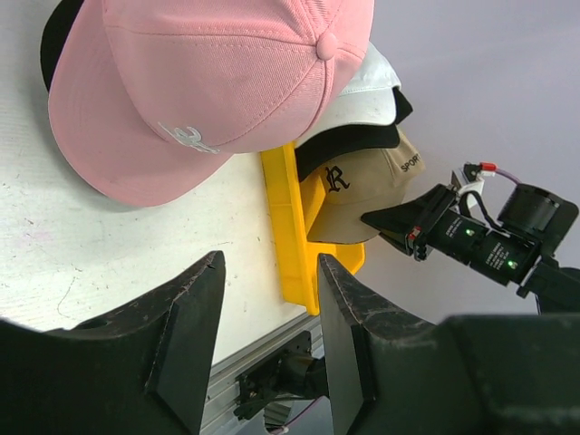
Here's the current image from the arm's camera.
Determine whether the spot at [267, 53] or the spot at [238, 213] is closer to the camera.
Pretty sure it's the spot at [267, 53].

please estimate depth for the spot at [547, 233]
I'd estimate 390 millimeters.

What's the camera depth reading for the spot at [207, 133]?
Somewhere near 235 millimeters.

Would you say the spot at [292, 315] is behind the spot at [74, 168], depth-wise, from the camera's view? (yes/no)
Yes.

